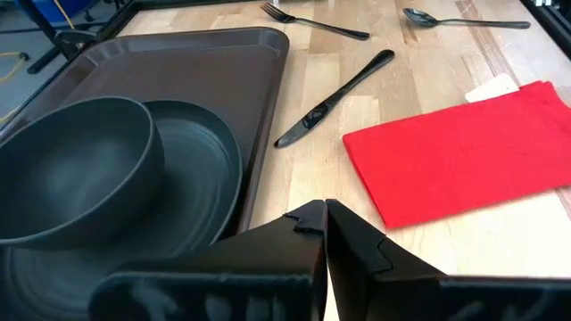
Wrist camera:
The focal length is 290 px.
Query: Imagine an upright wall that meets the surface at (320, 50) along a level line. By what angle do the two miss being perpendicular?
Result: Approximately 0°
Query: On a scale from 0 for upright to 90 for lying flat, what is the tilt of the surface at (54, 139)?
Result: Approximately 29°
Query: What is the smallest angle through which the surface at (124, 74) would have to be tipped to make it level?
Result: Approximately 1°
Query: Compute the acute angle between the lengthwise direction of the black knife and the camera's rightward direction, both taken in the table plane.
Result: Approximately 46°
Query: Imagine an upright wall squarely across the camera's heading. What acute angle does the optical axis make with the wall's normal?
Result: Approximately 50°
